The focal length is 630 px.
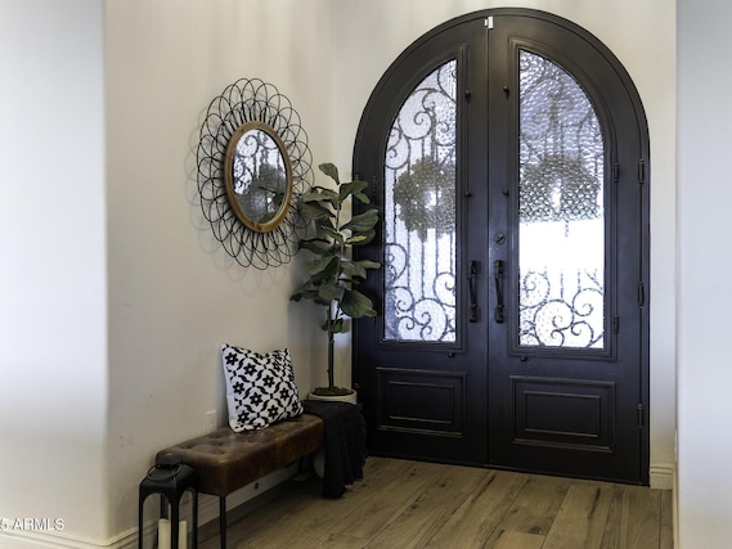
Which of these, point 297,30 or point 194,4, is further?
point 297,30

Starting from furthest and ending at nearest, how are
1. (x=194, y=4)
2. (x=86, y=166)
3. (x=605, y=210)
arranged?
(x=605, y=210) → (x=194, y=4) → (x=86, y=166)

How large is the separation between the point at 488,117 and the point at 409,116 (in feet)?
1.71

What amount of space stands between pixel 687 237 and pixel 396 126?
252cm

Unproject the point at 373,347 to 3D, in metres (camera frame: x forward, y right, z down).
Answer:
(4.08, 0.05, 0.48)

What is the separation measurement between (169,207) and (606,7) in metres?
2.66

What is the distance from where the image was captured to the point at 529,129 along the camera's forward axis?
3.68 m

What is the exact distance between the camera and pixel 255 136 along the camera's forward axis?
331cm

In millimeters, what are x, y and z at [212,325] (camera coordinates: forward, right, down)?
(3023, -733, 247)

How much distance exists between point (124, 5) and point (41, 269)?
1110mm

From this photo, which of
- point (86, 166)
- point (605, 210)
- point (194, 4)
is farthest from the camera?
point (605, 210)

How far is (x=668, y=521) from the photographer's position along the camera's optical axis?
115 inches

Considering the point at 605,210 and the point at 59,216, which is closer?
the point at 59,216

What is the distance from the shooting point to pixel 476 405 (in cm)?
380

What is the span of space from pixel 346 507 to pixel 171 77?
221 centimetres

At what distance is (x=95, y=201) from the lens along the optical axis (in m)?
2.45

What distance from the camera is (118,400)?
8.17ft

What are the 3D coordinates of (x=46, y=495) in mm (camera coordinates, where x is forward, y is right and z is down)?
(2579, -1293, 898)

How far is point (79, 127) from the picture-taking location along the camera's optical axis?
248cm

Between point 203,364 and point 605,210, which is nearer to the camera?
point 203,364

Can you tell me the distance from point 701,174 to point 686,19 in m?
0.45

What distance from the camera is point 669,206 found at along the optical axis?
11.0 feet

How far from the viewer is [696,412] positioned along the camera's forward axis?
5.87 feet
